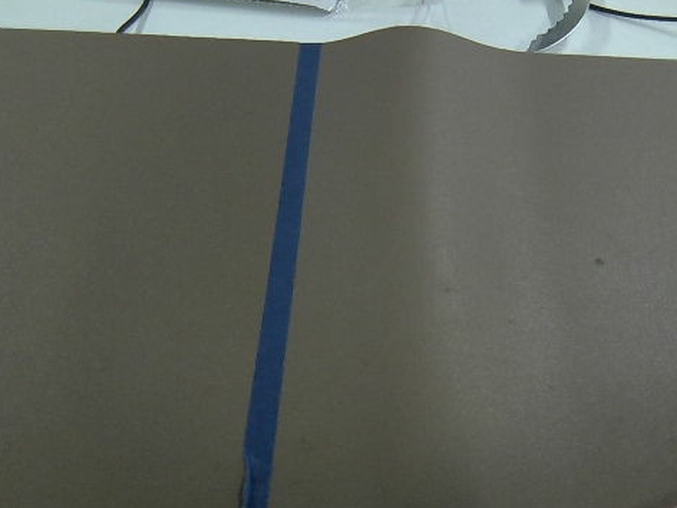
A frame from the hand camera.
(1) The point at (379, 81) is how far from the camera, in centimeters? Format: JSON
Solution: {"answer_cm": 30.6}
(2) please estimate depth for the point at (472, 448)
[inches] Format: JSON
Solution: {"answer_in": 8.4}
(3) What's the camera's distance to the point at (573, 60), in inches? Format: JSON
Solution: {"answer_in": 12.2}
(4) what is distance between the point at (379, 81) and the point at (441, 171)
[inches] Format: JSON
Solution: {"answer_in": 2.3}
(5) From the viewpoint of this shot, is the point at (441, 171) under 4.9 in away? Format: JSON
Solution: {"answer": false}
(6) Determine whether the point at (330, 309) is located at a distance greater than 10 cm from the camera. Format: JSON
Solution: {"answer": true}
